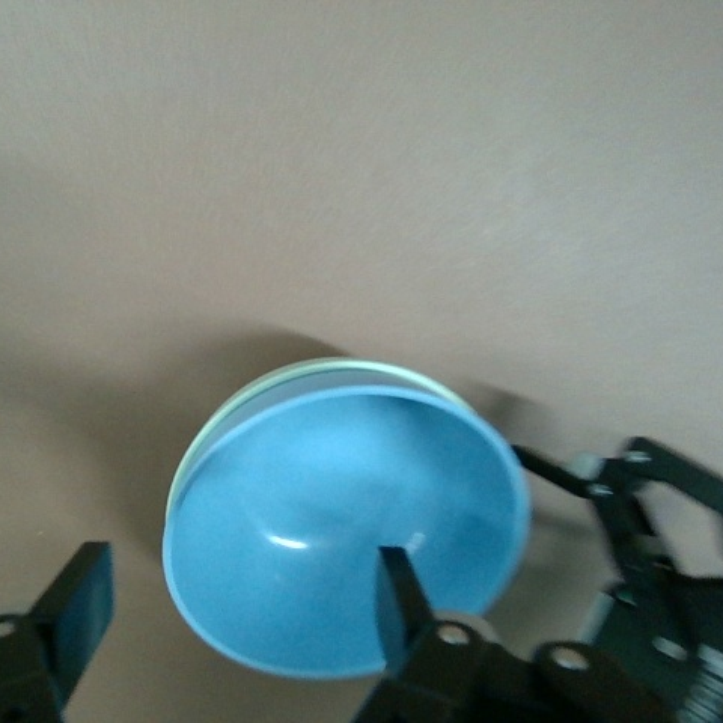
Input: Tell me how far the end effector's fingertips are from the round pale sage-green bowl near (246, 410). In m, please. Just the number.
Output: 0.054
